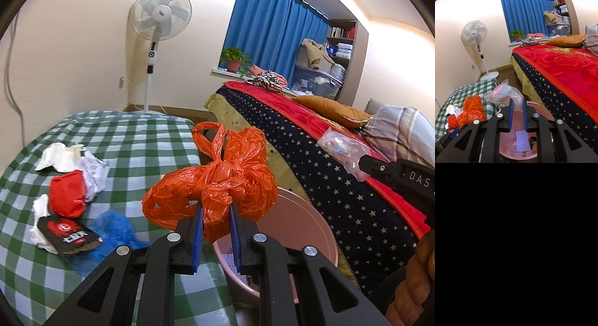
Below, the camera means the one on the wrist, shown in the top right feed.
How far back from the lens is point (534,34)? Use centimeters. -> Looks like 148 centimeters.
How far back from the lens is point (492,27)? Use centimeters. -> Looks like 117 centimeters.
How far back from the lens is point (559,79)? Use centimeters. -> Looks like 21 centimeters.
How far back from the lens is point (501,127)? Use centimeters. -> Looks like 7 centimeters.
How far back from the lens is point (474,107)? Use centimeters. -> Looks like 18 centimeters.
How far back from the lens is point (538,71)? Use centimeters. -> Looks like 31 centimeters.
